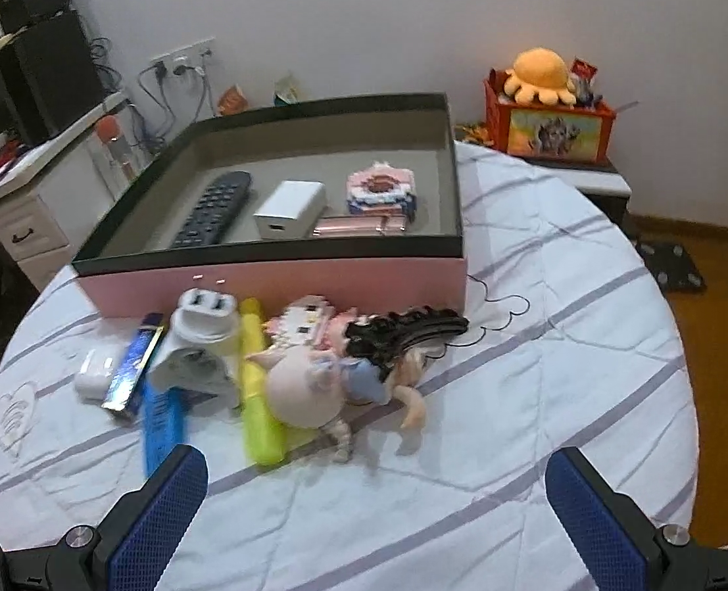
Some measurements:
Give me the depth of the orange plush at <540, 75>. Use a full sentence. The z-distance from the camera to the orange plush at <540, 75> is 82.7 cm.
What is the distance between the camera and the spot at pixel <256, 530>? Use a full sentence. Measured from the camera, the spot at pixel <256, 530> is 16.2 cm away.
Which of these two is further from the camera: the pink box at <277, 286>, the white plug adapter at <199, 346>? Use a full sentence. Depth comparison of the pink box at <277, 286> and the white plug adapter at <199, 346>: the farther is the pink box.
Which is closer: the black hair clip at <412, 329>, the spot at pixel <360, 185>? Use a full sentence. Between the black hair clip at <412, 329> and the spot at pixel <360, 185>, the one that comes first in depth is the black hair clip at <412, 329>.
What's the additional depth of the spot at pixel <45, 270> compared with the yellow highlighter at <258, 392>? Use a full sentence. The spot at pixel <45, 270> sits deeper in the scene than the yellow highlighter at <258, 392>, by 75.6 cm.
The pig doll at <326, 388> vs the spot at pixel <346, 283>, which is nearer the lens? Use a full sentence. Of the two, the pig doll at <326, 388> and the spot at pixel <346, 283>, the one nearest the camera is the pig doll at <326, 388>.
quick check: the spot at pixel <219, 70> or the spot at pixel <43, 432> closer to cam? Use a full sentence. For the spot at pixel <219, 70> versus the spot at pixel <43, 432>, closer to the camera is the spot at pixel <43, 432>.
Looking at this photo, what's the depth of the spot at pixel <495, 300>? Use a full sentence. The picture puts the spot at pixel <495, 300> at a depth of 23.8 cm.
